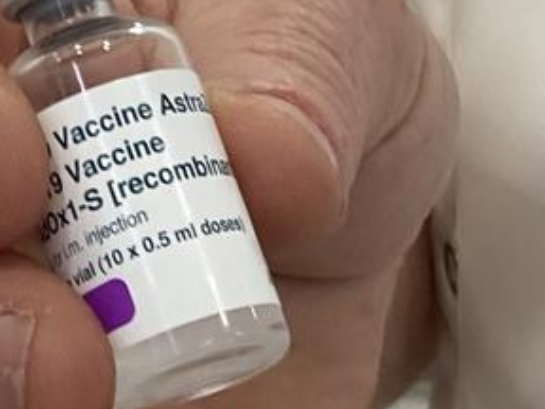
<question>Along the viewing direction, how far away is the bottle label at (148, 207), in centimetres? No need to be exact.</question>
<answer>I'd estimate 26 cm.</answer>
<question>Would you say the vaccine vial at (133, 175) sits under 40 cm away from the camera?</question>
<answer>Yes.</answer>
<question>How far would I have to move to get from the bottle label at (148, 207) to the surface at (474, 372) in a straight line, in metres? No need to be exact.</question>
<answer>I get 0.09 m.</answer>
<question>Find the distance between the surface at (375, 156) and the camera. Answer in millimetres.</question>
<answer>Approximately 305 mm.</answer>
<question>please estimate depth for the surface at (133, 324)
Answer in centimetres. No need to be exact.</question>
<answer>Roughly 25 cm.</answer>
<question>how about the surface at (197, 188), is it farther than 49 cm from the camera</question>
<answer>No.</answer>
